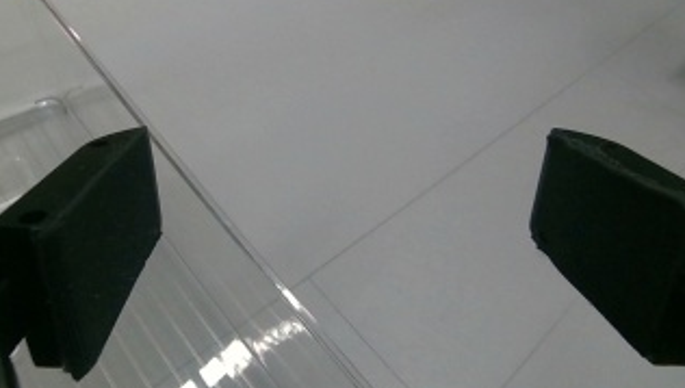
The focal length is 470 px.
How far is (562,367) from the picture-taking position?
21.9 centimetres

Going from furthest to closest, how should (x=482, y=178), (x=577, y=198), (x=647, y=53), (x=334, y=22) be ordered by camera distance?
(x=647, y=53) > (x=334, y=22) > (x=482, y=178) > (x=577, y=198)

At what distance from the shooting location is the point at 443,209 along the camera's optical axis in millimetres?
261

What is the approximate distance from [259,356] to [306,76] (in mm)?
184

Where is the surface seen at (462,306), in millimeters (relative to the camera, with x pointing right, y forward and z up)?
(57, 227, -54)

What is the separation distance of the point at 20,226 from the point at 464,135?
0.27 metres

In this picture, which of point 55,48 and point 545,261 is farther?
point 55,48

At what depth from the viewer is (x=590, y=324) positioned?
0.24 m

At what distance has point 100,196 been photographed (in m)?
0.08

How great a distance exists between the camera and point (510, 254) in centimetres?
25.2

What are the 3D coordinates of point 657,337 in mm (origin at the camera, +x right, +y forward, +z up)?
(49, 75, -22)

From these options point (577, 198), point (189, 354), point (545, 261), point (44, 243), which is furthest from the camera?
point (545, 261)

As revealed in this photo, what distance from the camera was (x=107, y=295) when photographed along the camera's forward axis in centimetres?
7.8

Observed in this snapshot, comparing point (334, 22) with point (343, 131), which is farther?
point (334, 22)

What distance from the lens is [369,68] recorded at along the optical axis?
325 mm

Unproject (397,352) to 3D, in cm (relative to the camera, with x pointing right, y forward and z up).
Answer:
(2.4, 20.6, -6.9)

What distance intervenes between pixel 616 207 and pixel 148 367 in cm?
17.0

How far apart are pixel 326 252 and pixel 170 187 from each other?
85 millimetres

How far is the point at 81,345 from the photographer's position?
71 millimetres

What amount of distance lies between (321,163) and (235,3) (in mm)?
163

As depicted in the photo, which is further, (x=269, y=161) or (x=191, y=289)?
(x=269, y=161)

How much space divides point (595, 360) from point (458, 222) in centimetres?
9.0

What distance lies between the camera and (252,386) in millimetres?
184
